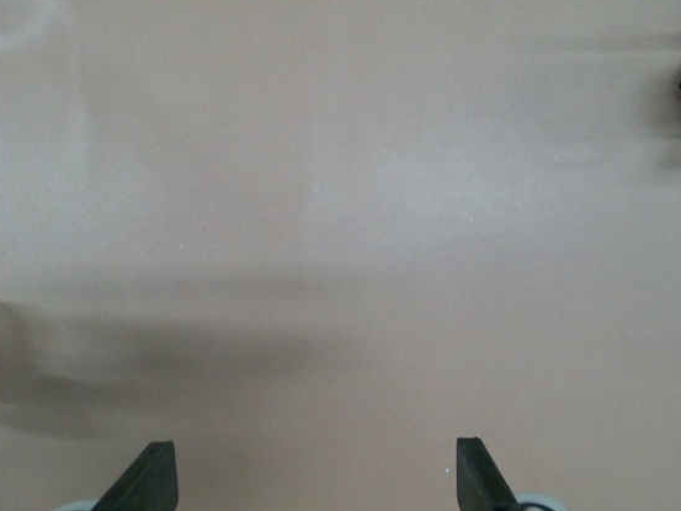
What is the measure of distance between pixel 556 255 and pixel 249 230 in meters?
0.377

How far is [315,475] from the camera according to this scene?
60.9 cm

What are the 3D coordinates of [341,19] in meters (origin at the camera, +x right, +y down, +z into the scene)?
(0.002, -0.280, 0.572)

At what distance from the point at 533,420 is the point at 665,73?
17.51 inches

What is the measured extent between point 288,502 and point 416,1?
645mm

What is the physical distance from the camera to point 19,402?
24.69 inches

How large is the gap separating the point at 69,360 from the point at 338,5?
21.98 inches

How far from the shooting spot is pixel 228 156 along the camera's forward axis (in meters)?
0.591

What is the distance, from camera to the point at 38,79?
0.599m

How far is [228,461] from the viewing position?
61.5cm

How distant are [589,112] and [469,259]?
0.728 ft

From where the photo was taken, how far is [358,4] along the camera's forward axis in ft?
1.870

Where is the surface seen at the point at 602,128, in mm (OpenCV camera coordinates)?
(312, -151, 561)

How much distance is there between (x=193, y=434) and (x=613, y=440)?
21.18 inches

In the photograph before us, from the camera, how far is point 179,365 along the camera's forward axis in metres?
0.611

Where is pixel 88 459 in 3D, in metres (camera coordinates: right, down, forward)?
(-0.336, 0.273, 0.627)

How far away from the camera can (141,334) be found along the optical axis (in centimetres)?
61.1

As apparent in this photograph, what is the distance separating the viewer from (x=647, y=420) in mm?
578
